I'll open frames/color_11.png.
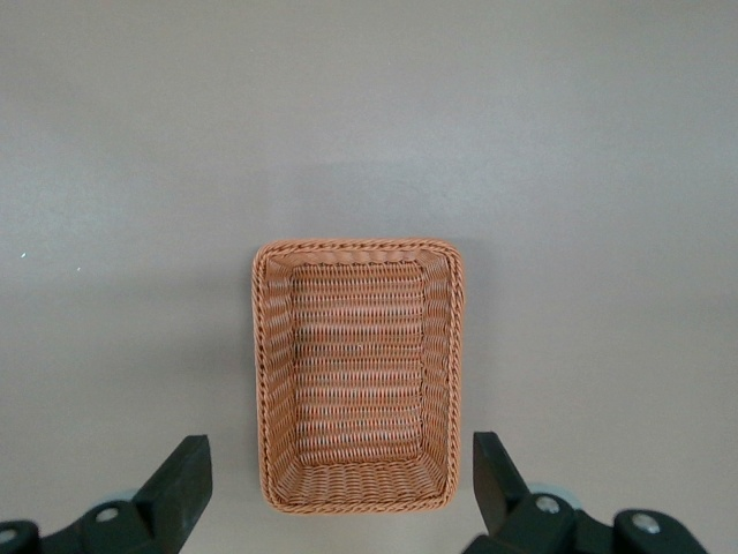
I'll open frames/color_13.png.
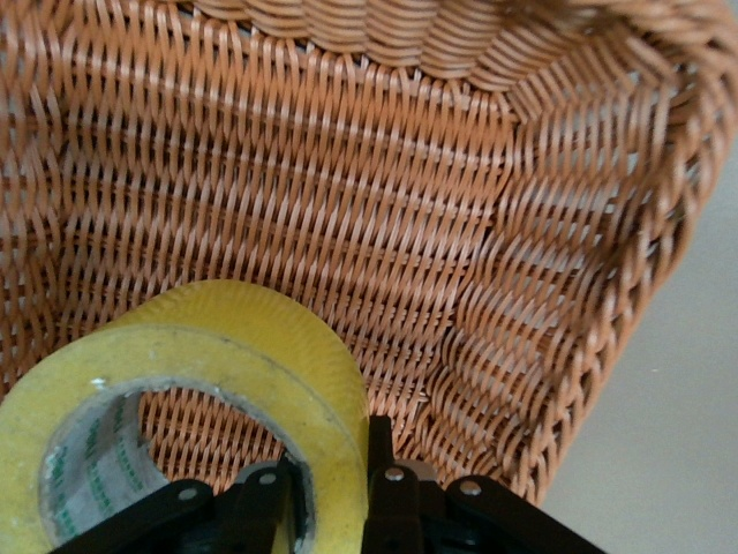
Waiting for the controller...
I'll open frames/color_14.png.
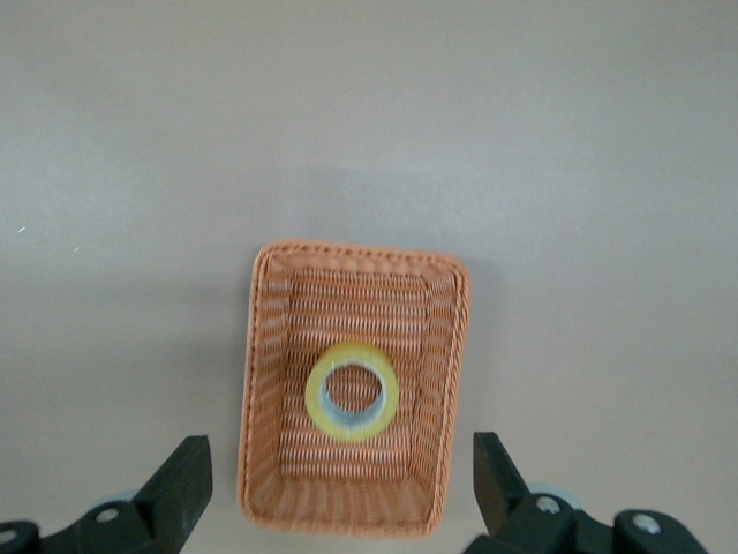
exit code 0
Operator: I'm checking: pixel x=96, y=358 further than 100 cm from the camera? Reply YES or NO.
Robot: NO.
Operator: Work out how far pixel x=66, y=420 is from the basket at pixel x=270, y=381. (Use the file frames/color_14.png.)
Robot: 26.9 cm.
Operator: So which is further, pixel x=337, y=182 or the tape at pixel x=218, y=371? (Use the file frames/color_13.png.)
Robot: Pixel x=337, y=182.
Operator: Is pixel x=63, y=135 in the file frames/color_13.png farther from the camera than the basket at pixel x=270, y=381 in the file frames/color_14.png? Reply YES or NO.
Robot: NO.
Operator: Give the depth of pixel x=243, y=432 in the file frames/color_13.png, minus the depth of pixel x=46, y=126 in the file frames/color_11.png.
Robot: -31.9 cm.
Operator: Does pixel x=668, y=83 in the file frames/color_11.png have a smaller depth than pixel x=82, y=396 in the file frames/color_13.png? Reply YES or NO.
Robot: NO.
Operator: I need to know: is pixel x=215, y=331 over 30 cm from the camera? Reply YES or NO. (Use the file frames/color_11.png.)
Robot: YES.
